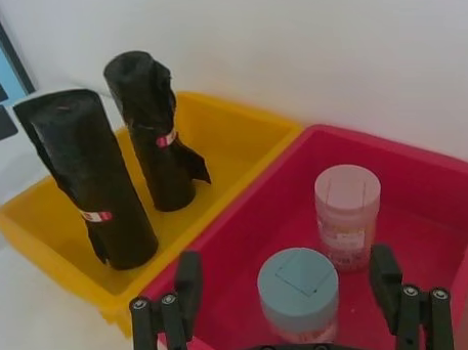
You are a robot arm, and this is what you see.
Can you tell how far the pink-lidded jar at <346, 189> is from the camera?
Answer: ~30.2 cm.
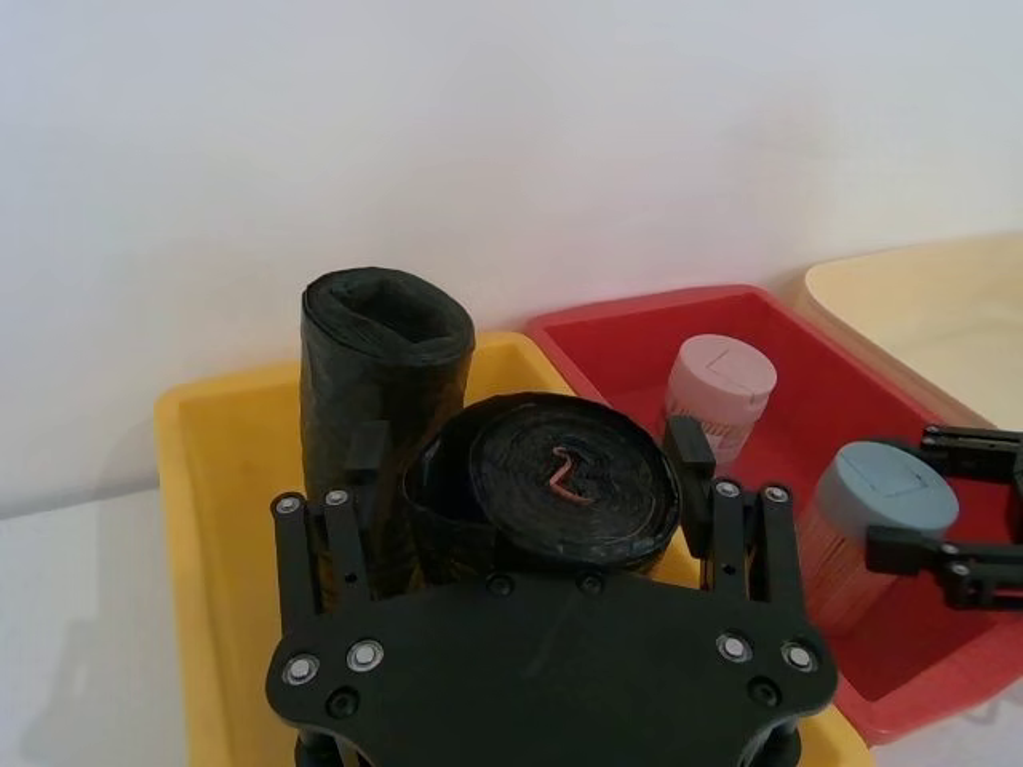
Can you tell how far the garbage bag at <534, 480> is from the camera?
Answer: ~14.6 cm.
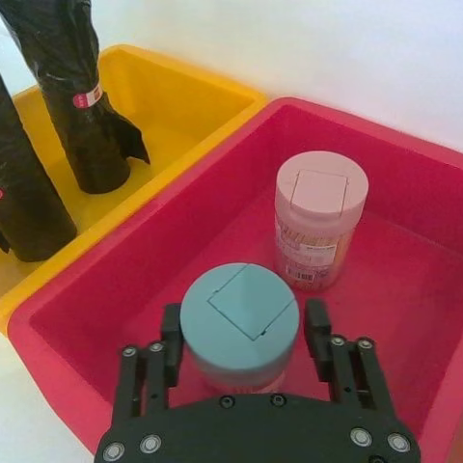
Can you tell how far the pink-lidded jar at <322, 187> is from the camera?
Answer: ~20.3 cm.
